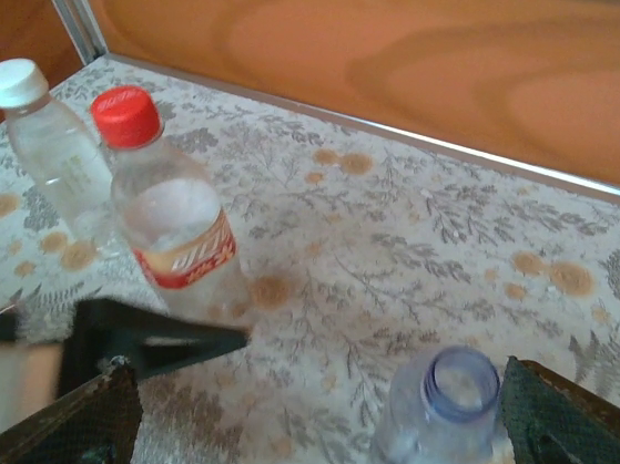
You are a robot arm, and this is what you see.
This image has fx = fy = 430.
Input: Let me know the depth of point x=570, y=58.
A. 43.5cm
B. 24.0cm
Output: A.
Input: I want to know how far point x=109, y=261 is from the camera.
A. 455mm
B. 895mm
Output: A.
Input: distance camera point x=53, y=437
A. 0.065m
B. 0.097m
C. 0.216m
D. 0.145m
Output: A.
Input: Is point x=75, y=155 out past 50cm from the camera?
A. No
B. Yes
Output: A.
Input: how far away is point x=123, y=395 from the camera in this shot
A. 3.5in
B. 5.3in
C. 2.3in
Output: A.
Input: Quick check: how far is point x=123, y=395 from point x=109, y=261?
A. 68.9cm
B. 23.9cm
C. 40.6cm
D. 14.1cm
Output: C.
